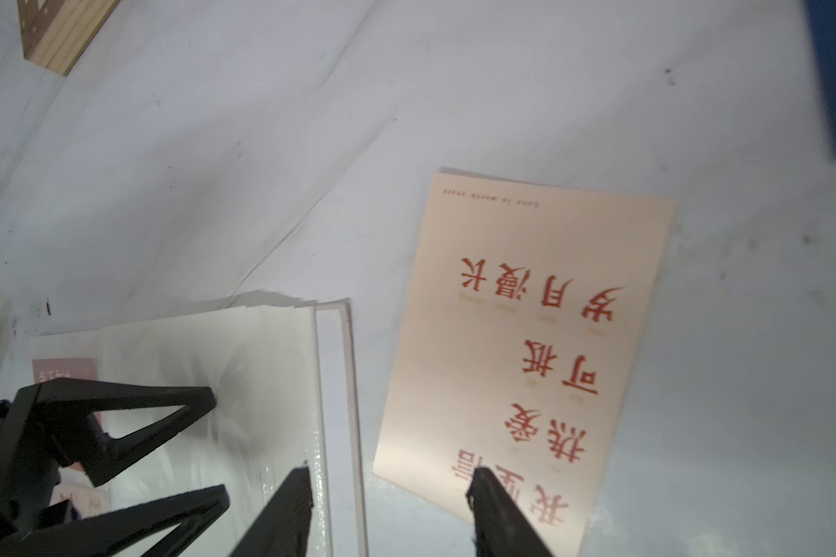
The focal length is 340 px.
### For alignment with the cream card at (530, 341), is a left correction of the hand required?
no

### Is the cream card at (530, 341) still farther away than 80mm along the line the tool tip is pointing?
no

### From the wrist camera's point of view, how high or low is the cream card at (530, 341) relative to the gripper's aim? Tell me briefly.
About 7mm up.

